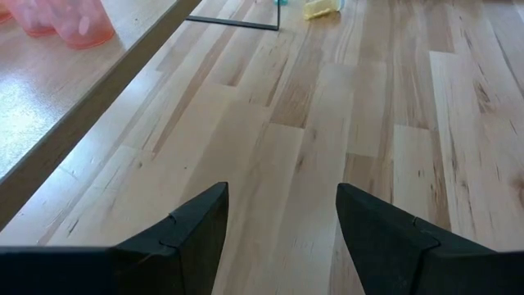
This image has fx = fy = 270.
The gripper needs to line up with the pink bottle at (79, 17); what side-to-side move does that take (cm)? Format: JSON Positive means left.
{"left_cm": 9.4}
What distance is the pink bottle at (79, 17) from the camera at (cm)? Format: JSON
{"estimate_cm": 11.9}
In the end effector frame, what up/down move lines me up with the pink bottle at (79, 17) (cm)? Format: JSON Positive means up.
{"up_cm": 7.1}
